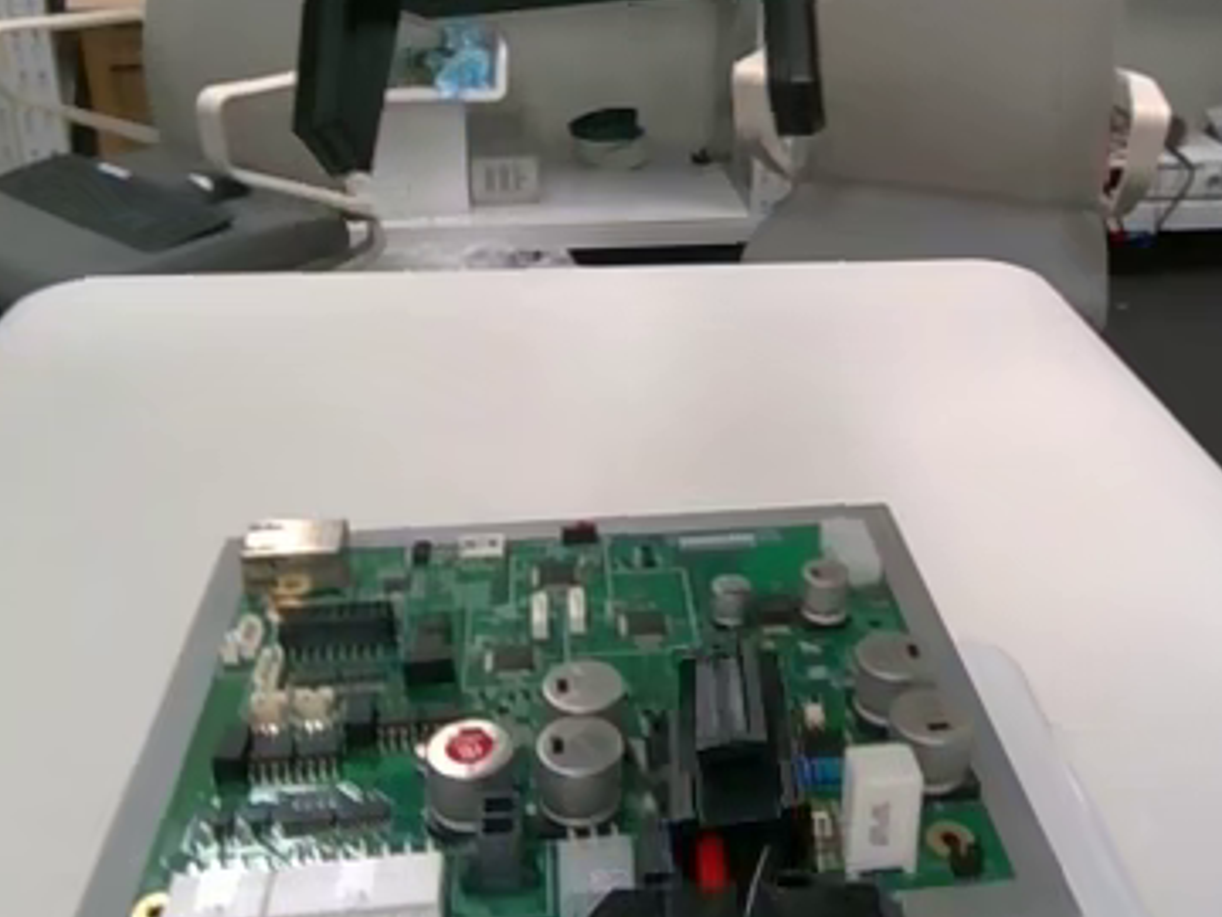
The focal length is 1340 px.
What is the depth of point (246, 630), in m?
0.330
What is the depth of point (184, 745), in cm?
29.4
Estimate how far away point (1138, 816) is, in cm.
49.7
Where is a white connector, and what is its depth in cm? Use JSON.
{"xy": [317, 908], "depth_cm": 24.4}
